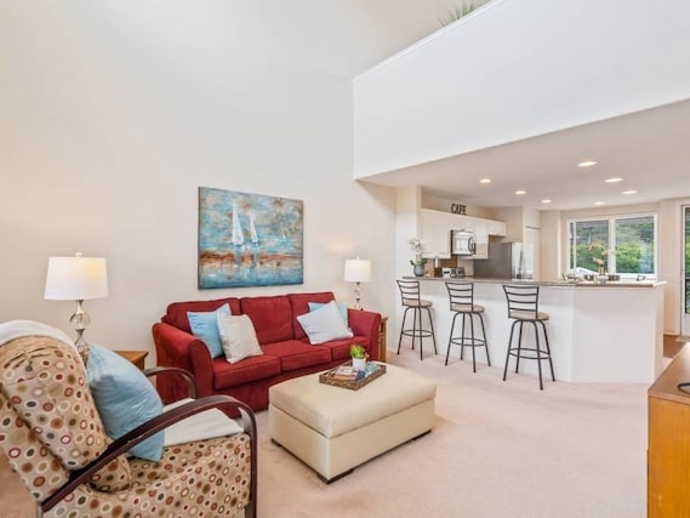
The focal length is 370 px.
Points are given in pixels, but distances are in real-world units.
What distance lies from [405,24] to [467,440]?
391 cm

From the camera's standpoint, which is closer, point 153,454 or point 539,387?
point 153,454

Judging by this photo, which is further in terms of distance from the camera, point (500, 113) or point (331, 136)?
point (331, 136)

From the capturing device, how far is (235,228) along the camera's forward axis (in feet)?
12.3

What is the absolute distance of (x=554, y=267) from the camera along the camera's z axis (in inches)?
303

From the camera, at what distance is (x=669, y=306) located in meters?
6.20

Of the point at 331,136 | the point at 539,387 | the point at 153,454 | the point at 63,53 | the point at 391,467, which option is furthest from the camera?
the point at 331,136

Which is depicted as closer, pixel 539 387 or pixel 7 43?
pixel 7 43

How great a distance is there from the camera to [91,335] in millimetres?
2967

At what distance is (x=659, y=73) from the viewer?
2.53 meters

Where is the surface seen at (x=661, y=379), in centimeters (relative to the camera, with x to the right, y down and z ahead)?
(121, 46, 143)

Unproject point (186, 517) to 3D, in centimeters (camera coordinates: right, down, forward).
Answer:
(-61, 99, 141)

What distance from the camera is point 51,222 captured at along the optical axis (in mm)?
2769

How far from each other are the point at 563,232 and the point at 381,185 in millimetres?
4795

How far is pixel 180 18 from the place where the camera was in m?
3.38

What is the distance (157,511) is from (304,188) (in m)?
3.49

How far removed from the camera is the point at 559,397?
3402 millimetres

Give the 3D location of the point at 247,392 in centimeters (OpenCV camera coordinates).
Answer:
(-78, 107, 294)

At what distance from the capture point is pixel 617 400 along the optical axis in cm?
331

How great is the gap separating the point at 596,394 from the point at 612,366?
571 mm

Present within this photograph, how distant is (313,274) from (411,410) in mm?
2278

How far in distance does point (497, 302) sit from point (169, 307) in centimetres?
357

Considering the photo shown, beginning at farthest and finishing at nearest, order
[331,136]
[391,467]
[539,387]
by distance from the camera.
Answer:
[331,136] → [539,387] → [391,467]
